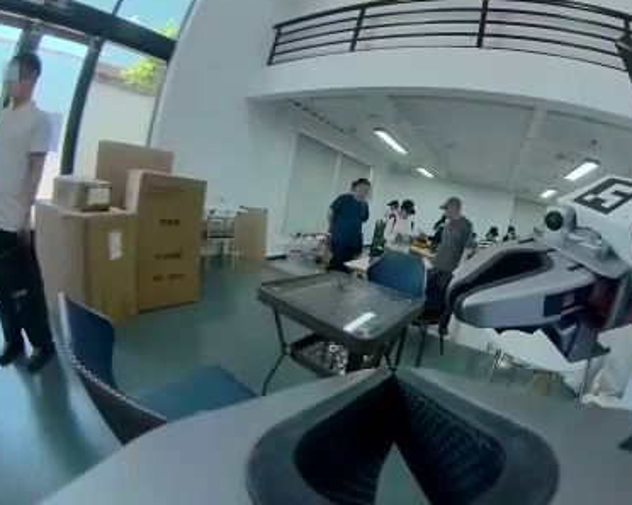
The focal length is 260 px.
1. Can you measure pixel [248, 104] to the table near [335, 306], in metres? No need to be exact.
3.9 m
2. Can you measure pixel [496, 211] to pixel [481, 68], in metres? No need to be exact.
3.5 m
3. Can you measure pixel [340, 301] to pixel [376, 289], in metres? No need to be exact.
0.3 m
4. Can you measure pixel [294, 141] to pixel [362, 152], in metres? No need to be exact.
1.8 m
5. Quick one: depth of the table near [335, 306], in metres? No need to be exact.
1.1 m
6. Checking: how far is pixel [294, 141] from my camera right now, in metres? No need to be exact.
4.8 m
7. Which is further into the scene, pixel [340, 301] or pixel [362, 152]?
pixel [362, 152]
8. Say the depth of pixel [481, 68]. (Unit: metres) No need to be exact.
1.8 m
